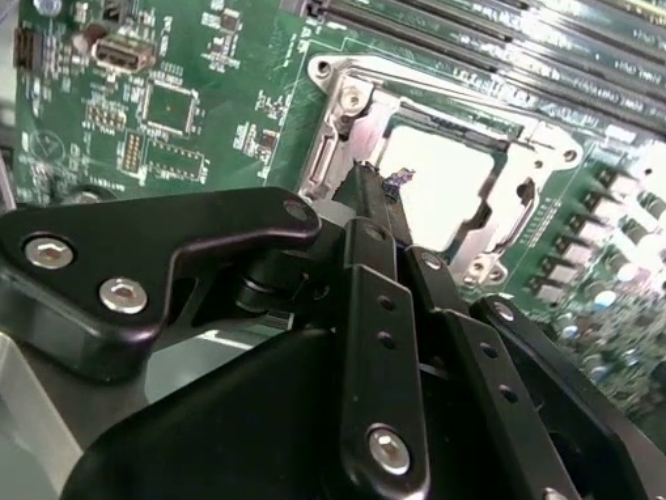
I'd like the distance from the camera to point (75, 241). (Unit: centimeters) 7.6 centimeters
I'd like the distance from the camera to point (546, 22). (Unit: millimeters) 159 millimeters
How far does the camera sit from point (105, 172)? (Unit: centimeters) 18.8 centimeters
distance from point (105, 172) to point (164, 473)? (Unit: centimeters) 15.5 centimeters
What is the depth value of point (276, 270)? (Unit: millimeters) 107 millimeters
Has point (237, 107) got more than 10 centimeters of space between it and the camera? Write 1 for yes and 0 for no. 1
